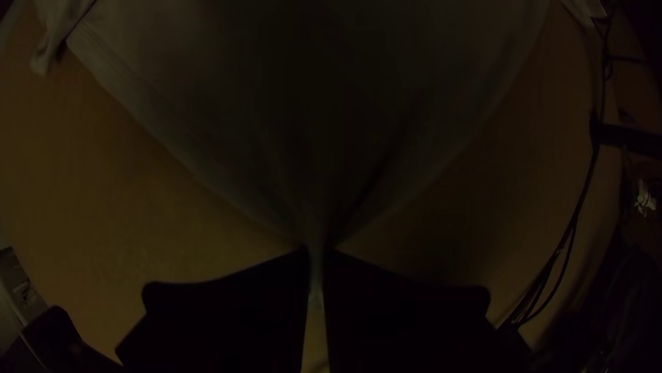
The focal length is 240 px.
**Question:** I'm checking: point (504, 165) further than 8 centimetres from the camera?
**Answer:** yes

**Question:** Work out how far point (196, 194) is from the camera's viewpoint. No need to be exact. Say it as you would aloud.
**Answer:** eleven centimetres

**Question:** is point (254, 251) further away than 6.5 centimetres from cam
**Answer:** yes

**Question:** How far away does point (167, 26) sit from the point where this was shot? No need to be exact. Say it as you would aloud.
**Answer:** eight centimetres

**Question:** Give me the range from the camera to point (178, 211). No need to be exact. Say it as you would aloud.
**Answer:** eleven centimetres

